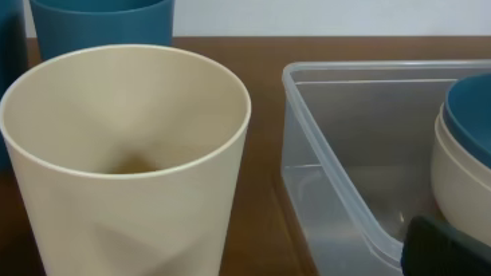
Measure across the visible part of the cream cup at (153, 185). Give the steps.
Actual size ≈ 7.6 cm
Opposite edges: (19, 185), (235, 185)
Size in pixels = 235 − 19 = 216 px
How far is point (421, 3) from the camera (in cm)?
67.0
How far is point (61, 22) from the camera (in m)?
0.249
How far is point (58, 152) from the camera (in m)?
0.196
